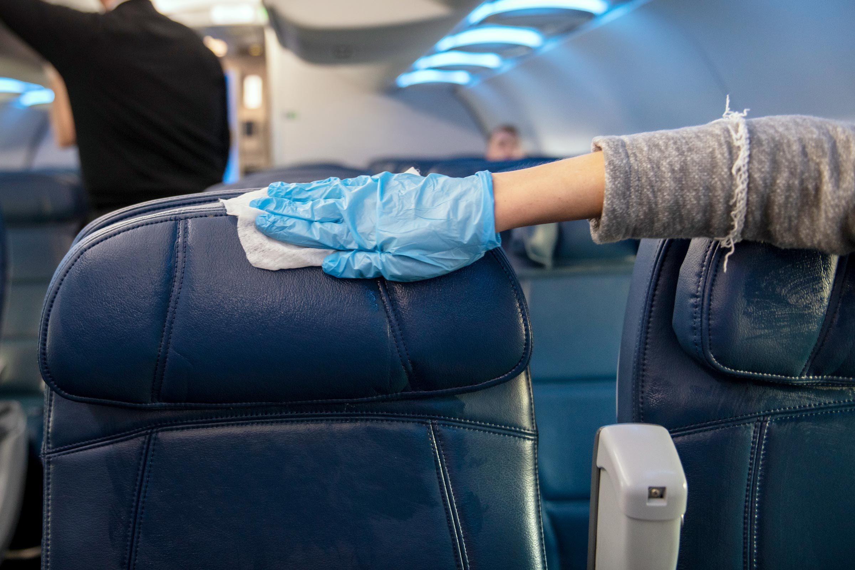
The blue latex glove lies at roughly 67.4cm from the camera.
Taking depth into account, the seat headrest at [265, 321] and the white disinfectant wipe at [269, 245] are 6.3cm apart.
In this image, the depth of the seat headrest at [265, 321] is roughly 61.8cm.
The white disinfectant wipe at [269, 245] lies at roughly 63.0cm from the camera.
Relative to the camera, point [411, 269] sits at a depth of 63.1cm.
